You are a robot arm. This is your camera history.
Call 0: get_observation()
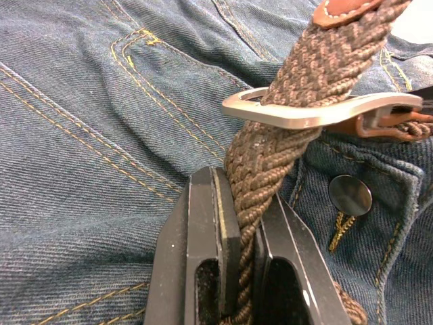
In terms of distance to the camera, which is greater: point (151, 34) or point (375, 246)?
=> point (151, 34)
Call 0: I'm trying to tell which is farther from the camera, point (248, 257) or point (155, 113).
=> point (155, 113)
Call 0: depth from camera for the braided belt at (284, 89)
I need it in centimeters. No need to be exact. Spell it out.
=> seven centimetres
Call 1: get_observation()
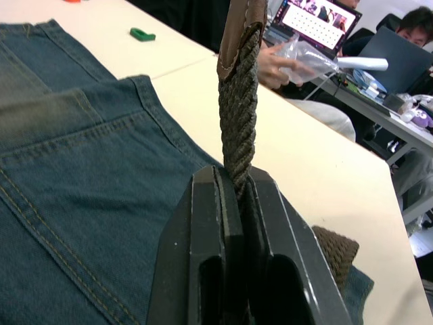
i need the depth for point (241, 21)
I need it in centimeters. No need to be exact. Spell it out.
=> eight centimetres
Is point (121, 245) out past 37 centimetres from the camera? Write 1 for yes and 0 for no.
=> 0
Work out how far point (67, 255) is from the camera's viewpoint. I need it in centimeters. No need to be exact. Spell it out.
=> sixteen centimetres
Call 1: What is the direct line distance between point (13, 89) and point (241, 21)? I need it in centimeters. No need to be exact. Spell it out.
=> twenty-five centimetres
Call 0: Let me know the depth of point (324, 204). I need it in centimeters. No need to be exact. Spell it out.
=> nine centimetres
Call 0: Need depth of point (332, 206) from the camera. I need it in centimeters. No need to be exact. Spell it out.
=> nine centimetres
